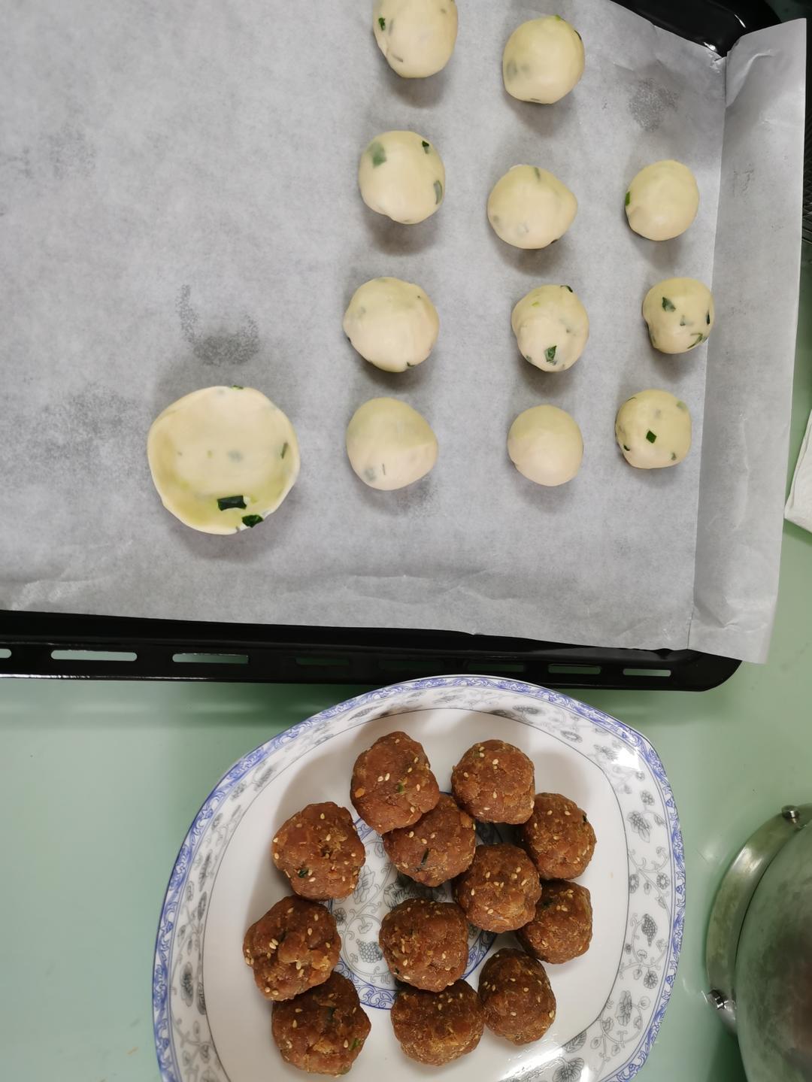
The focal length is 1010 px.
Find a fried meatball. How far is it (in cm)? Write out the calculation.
Location: (292, 948)
Edge pixels: (261, 991), (321, 906)
Span in pixels = sqrt((321 - 261)**2 + (991 - 906)**2) = 104 px
Physical span ~ 4.4 cm
Distance = focal length * physical span / span in pixels = 1010 * 4.4 / 104 = 42.7 cm
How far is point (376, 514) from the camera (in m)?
0.47
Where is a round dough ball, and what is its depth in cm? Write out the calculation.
Location: (222, 458)
Edge pixels: (149, 468), (298, 447)
Span in pixels = sqrt((298 - 149)**2 + (468 - 447)**2) = 150 px
Physical span ~ 6.4 cm
Distance = focal length * physical span / span in pixels = 1010 * 6.4 / 150 = 43.1 cm
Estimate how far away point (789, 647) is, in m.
0.58
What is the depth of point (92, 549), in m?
0.43
